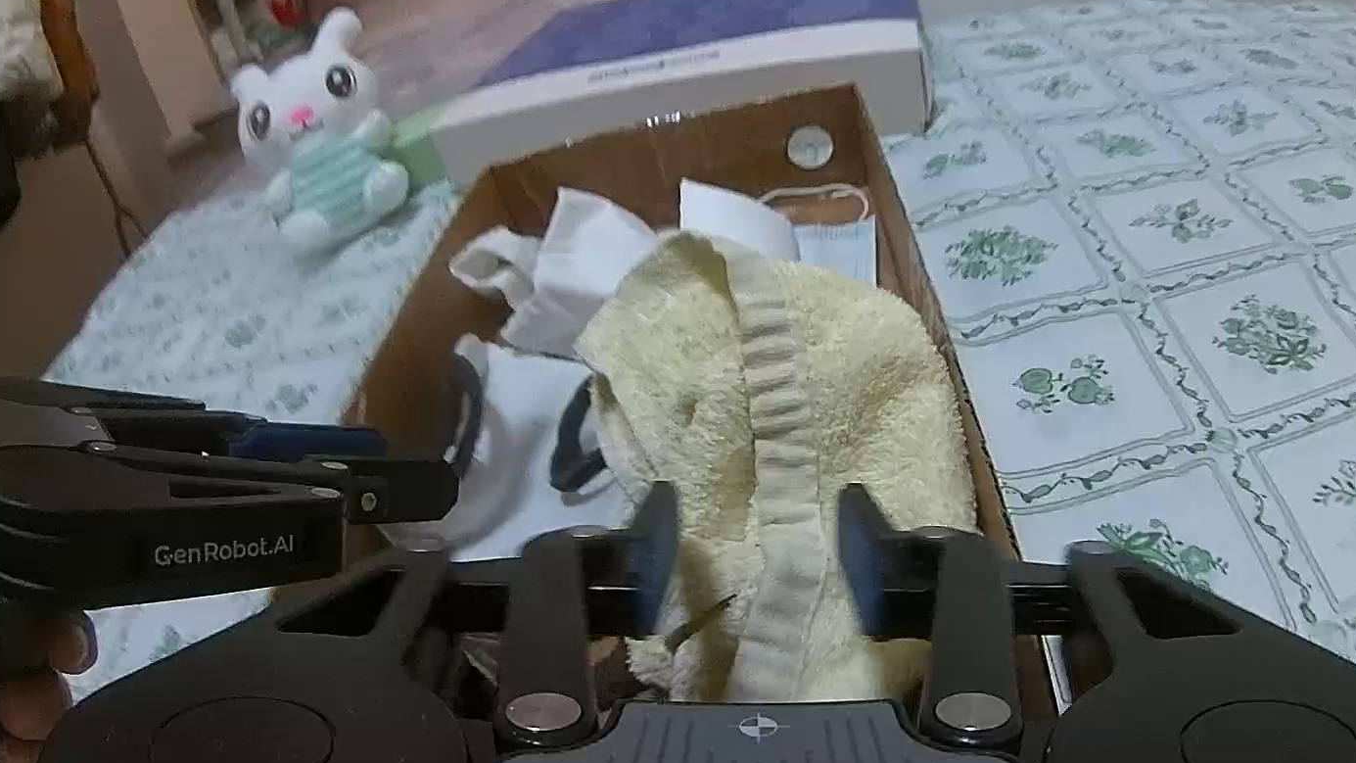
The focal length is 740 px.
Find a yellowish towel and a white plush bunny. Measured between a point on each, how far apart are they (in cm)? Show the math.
Yellowish towel: at (756, 383), depth ≈ 19.6 cm
White plush bunny: at (309, 126), depth ≈ 47.1 cm
Gap in the image plane ≈ 37.8 cm
Depth gap = 47.1 − 19.6 = 27.5 cm
Distance = √(gap in the image plane² + depth gap²) = √(37.8² + 27.5²) = 46.7 cm
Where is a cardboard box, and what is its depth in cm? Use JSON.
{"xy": [718, 42], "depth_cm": 48.6}
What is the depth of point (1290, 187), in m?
0.324
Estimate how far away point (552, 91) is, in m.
0.489
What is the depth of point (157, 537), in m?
0.097
